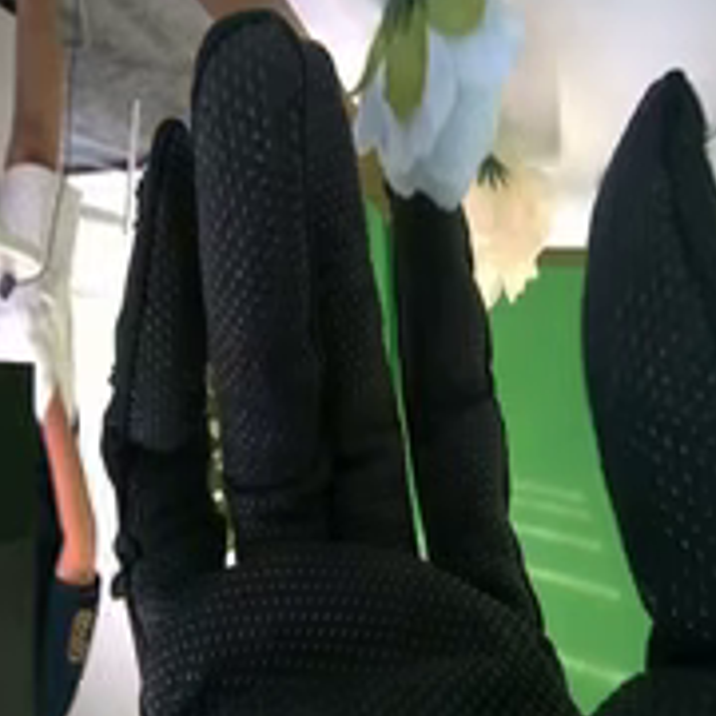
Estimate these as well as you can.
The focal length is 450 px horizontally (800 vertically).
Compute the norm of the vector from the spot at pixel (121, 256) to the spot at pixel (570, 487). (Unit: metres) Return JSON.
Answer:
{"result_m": 2.331}
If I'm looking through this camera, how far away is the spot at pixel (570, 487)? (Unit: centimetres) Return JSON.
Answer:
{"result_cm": 105.1}
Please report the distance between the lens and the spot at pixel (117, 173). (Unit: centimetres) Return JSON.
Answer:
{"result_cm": 290.0}
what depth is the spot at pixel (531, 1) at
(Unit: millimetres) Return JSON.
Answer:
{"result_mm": 140}
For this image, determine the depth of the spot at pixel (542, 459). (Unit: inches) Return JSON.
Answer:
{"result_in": 42.2}
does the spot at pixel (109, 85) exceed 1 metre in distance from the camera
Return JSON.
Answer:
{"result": true}
